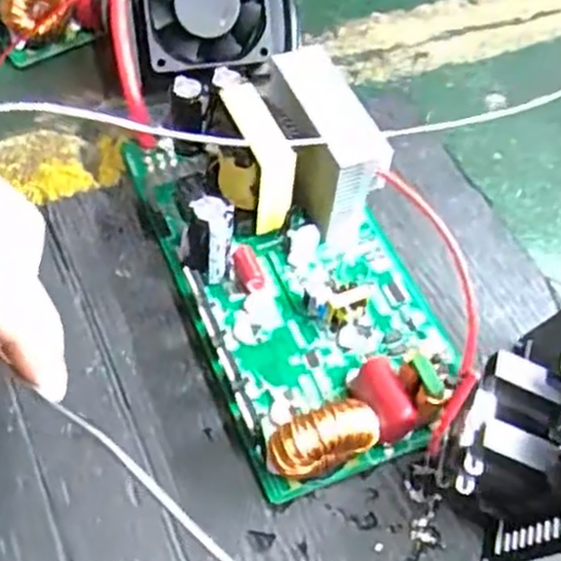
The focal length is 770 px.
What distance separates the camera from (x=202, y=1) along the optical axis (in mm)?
372

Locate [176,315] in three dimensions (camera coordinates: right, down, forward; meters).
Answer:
(-0.044, 0.015, 0.323)

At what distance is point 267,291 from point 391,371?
6.6 cm

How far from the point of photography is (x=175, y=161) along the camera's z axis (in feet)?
1.200

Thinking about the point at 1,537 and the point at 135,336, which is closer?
the point at 1,537

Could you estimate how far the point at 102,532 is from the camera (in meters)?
0.276

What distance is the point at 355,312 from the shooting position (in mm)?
316

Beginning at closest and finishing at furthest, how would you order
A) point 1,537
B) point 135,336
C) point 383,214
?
point 1,537, point 135,336, point 383,214

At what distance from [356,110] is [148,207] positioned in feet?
0.335

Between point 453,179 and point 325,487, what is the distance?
167mm

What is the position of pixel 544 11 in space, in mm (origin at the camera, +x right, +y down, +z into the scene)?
(151, -154, 452)

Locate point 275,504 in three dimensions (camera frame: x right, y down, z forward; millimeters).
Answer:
(-2, 82, 285)

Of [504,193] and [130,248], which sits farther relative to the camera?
[504,193]

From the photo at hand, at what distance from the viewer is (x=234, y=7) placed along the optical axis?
0.375m

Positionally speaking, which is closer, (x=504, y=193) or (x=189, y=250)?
(x=189, y=250)

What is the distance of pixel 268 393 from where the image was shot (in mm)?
305

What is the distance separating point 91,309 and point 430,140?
0.187 m

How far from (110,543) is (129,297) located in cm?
10.3

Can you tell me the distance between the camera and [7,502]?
0.277 m

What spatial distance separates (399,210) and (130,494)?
0.171 metres

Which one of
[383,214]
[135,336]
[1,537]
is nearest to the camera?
[1,537]

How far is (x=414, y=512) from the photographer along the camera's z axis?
0.290 metres

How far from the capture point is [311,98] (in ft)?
1.058
